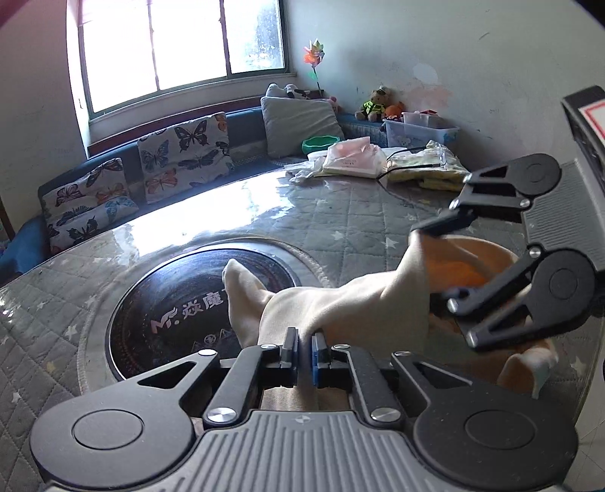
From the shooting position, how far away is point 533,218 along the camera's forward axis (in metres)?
0.134

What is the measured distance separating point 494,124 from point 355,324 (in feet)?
5.640

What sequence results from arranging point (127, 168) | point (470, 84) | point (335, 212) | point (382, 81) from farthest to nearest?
point (382, 81), point (127, 168), point (470, 84), point (335, 212)

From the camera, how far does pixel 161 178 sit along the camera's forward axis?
1512 mm

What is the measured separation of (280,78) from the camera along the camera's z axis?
7.957 ft

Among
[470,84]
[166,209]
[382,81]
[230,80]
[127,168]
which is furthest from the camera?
[230,80]

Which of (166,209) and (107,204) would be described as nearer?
(166,209)

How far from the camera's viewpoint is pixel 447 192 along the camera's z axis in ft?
1.599

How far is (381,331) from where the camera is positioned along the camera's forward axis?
165mm

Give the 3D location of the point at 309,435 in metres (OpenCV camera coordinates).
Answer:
(0.001, 0.037, 0.053)

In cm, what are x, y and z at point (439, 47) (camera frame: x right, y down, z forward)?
(84.5, -137.1, 120.6)

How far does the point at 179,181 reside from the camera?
155.2 cm

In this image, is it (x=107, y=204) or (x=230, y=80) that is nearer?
(x=107, y=204)

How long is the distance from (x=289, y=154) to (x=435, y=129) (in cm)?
99.3

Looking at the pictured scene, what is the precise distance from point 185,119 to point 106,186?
87.7cm

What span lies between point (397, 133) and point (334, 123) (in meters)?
0.589

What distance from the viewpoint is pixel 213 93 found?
214.4 centimetres

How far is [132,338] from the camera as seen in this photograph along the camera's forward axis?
0.262 metres

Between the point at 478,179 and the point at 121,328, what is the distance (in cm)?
39.0

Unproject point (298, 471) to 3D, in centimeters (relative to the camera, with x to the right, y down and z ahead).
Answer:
(-0.1, 3.9, 4.3)

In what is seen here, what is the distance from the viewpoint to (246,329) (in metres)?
0.231

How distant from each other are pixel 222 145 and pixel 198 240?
1.520 metres
